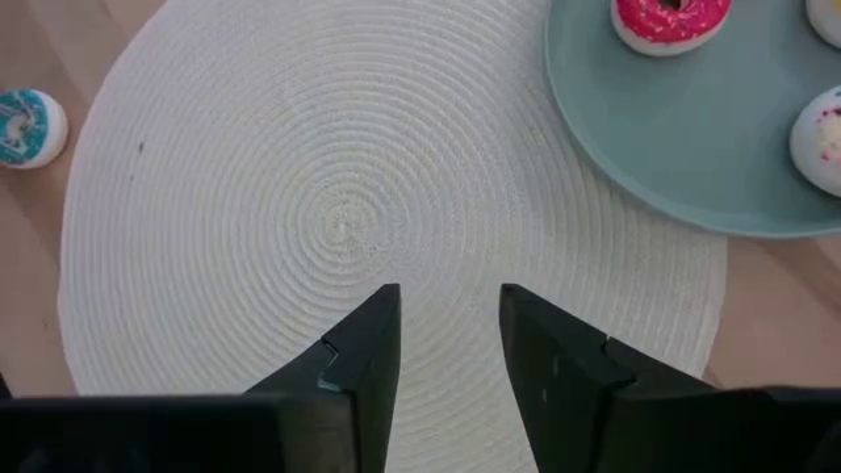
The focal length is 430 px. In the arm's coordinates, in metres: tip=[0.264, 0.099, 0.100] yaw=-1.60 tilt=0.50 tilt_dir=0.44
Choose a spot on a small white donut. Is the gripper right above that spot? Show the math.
Small white donut: at (816, 132)
Where the gripper would land: (490, 288)
Offset right in the picture ≈ 0.140 m
Offset up in the picture ≈ 0.069 m
Picture right, in the arm's axes = (cos(yaw), sin(yaw)) = (cos(-1.60), sin(-1.60)) = (-0.029, -1.000)
Picture up, in the arm's axes = (-sin(yaw), cos(yaw)) = (1.000, -0.029)
Move = offset right · picture right + offset up · picture up = 0.140 · (-0.029, -1.000) + 0.069 · (1.000, -0.029) = (0.065, -0.142) m
Target = tip + move = (0.264, 0.099) + (0.065, -0.142) = (0.329, -0.043) m
Distance to move = √(0.065² + (-0.142)²) = 0.156 m
Lined up (within 0.02 m)? 0.156 ≥ 0.02, so no
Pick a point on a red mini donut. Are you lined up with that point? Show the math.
Red mini donut: at (664, 26)
Where the gripper would land: (490, 288)
Offset right in the picture ≈ 0.080 m
Offset up in the picture ≈ 0.119 m
Picture right, in the arm's axes = (cos(yaw), sin(yaw)) = (cos(-1.60), sin(-1.60)) = (-0.029, -1.000)
Picture up, in the arm's axes = (-sin(yaw), cos(yaw)) = (1.000, -0.029)
Move = offset right · picture right + offset up · picture up = 0.080 · (-0.029, -1.000) + 0.119 · (1.000, -0.029) = (0.117, -0.083) m
Target = tip + move = (0.264, 0.099) + (0.117, -0.083) = (0.381, 0.016) m
Distance to move = √(0.117² + (-0.083)²) = 0.143 m
Lined up (within 0.02 m)? 0.143 ≥ 0.02, so no
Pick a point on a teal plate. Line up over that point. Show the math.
Teal plate: at (678, 120)
Where the gripper would land: (490, 288)
Offset right in the picture ≈ 0.090 m
Offset up in the picture ≈ 0.082 m
Picture right, in the arm's axes = (cos(yaw), sin(yaw)) = (cos(-1.60), sin(-1.60)) = (-0.029, -1.000)
Picture up, in the arm's axes = (-sin(yaw), cos(yaw)) = (1.000, -0.029)
Move = offset right · picture right + offset up · picture up = 0.090 · (-0.029, -1.000) + 0.082 · (1.000, -0.029) = (0.079, -0.092) m
Target = tip + move = (0.264, 0.099) + (0.079, -0.092) = (0.343, 0.007) m
Distance to move = √(0.079² + (-0.092)²) = 0.121 m
Lined up before the move (within 0.02 m)? 0.121 ≥ 0.02, so no
